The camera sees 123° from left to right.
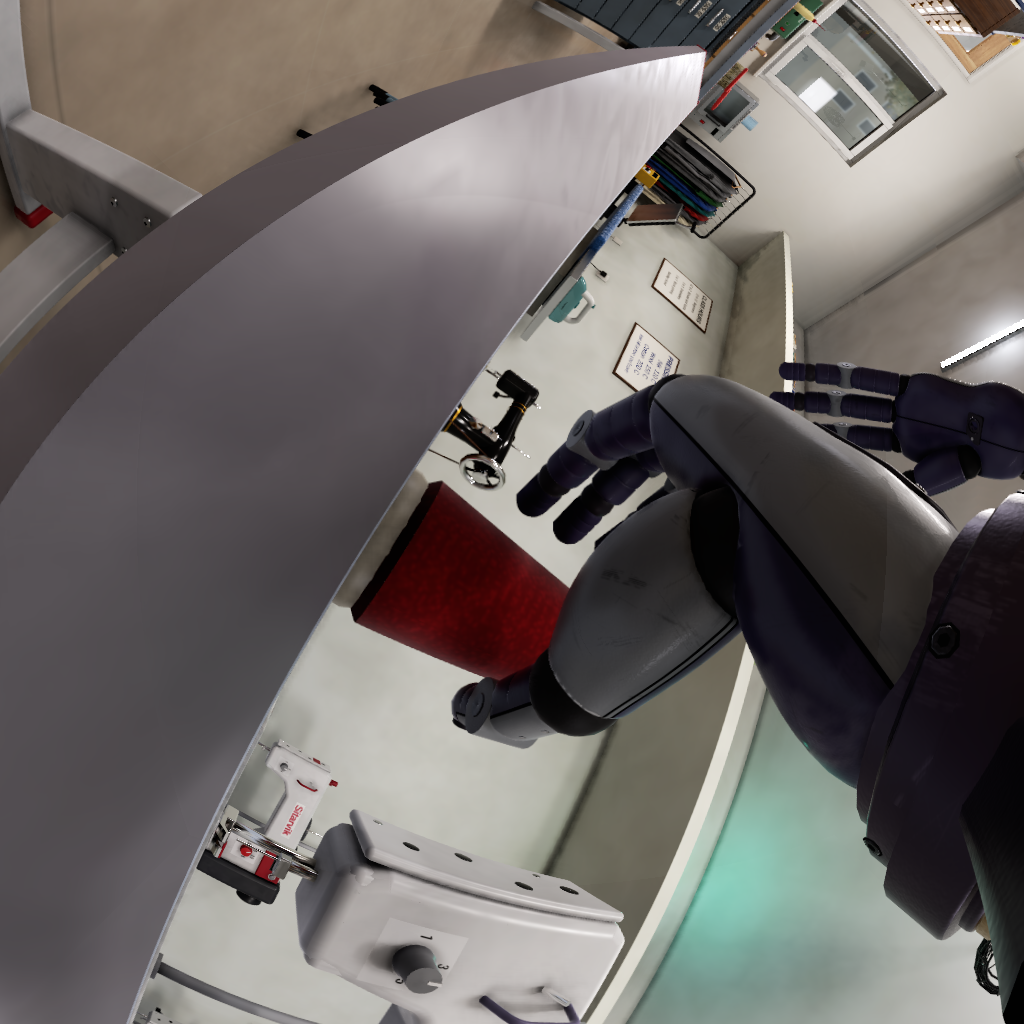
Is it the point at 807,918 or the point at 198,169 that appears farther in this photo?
the point at 807,918

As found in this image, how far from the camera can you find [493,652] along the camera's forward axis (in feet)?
0.552

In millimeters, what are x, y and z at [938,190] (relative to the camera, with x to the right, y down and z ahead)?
(3511, -2647, 2143)

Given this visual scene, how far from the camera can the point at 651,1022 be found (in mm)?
1349

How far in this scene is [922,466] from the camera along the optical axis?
254mm

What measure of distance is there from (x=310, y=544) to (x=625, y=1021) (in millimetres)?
3092

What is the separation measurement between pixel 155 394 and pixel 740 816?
110.76 inches

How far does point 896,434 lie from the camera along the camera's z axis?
0.278m

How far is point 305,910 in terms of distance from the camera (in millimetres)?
166

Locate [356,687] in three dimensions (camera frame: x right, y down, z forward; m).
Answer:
(-0.559, 0.630, 1.577)

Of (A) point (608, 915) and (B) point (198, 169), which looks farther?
(B) point (198, 169)

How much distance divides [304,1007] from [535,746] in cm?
157.3

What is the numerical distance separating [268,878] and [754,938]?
2.088m

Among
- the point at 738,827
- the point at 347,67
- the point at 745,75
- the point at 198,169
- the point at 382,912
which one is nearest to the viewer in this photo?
the point at 382,912

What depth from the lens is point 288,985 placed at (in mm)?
1048

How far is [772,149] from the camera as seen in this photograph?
2.742m

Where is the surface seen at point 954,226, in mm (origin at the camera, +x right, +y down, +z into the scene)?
(3774, -2435, 2277)

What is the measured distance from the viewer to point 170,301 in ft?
0.097

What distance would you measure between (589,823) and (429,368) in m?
2.084

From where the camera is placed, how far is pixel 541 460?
218.6cm

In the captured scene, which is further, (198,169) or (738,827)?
(738,827)

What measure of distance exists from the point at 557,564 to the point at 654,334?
173.9 centimetres

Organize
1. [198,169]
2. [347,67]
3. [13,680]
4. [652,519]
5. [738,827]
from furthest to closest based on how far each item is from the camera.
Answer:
[738,827] → [347,67] → [198,169] → [652,519] → [13,680]
